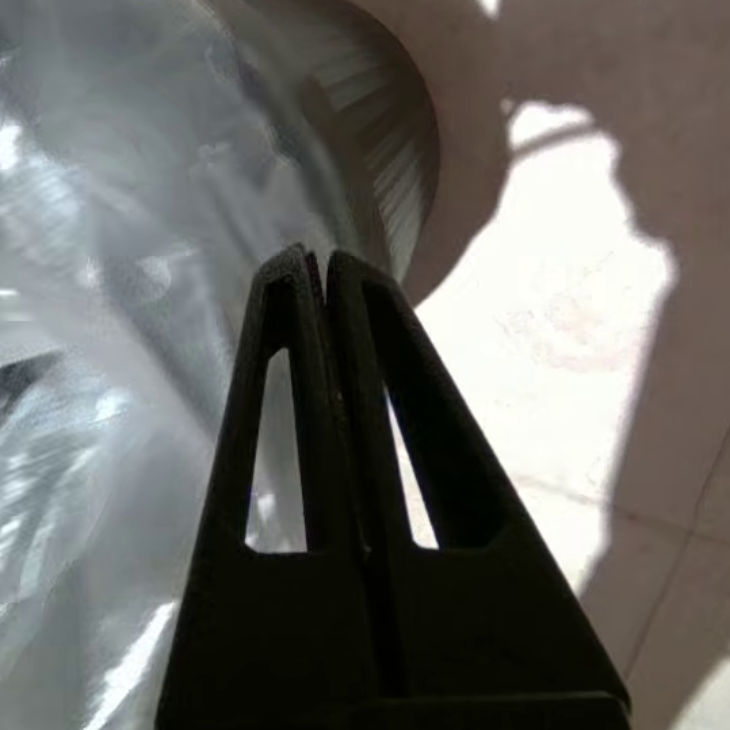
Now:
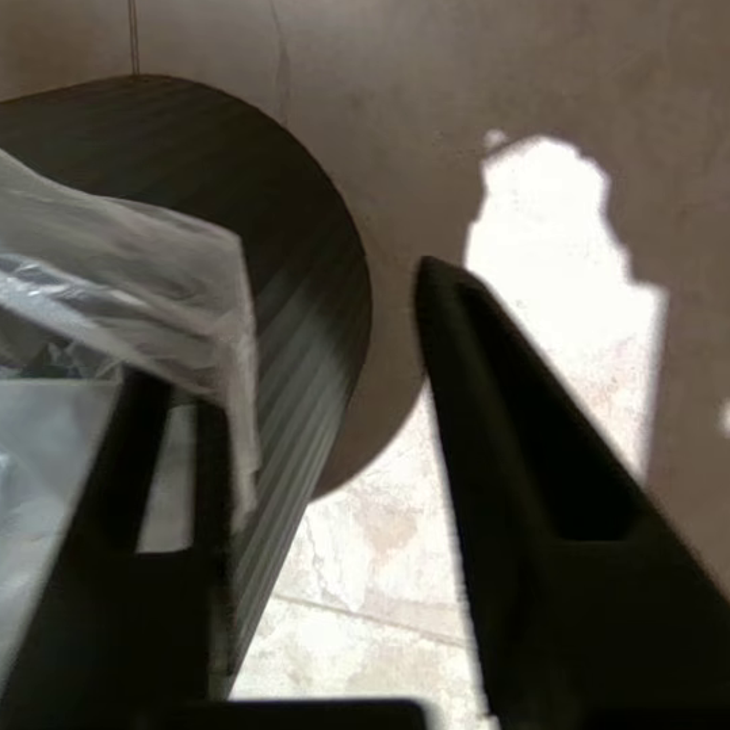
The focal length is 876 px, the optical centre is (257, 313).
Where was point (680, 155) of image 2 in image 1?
[680, 90]
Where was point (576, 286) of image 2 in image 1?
[592, 182]
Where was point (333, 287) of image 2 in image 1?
[421, 155]
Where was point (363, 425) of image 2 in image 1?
[411, 281]
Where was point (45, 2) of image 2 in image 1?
out of view
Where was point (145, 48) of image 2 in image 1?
out of view
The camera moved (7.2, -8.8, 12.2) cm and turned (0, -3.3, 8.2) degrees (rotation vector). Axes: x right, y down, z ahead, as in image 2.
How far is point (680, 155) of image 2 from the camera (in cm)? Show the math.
Same point in image 1: (680, 90)
Lens distortion: small
Corrected for the turn = (680, 90) rotated by (0, 3.3, -8.2) degrees = (706, 20)
Shift in y = 20 − 155 = -135 px
Pixels from centre = 20 − 313 = -293 px
Depth = (focal length × move down − pixels from centre × move ahead) / shift = (876 × (-8.8) − (-293) × 12.2) / (-135) = (-7708.8 − (-3574.6)) / (-135) = -4134.2 / (-135) = 30.6 cm
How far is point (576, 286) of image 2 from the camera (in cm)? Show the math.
Same point in image 1: (592, 182)
Lens distortion: small
Corrected for the turn = (592, 182) rotated by (0, 3.3, -8.2) degrees = (628, 128)
Shift in y = 128 − 286 = -158 px
Pixels from centre = 128 − 313 = -185 px
Depth = (focal length × move down − pixels from centre × move ahead) / shift = (876 × (-8.8) − (-185) × 12.2) / (-158) = (-7708.8 − (-2257)) / (-158) = -5451.8 / (-158) = 34.5 cm
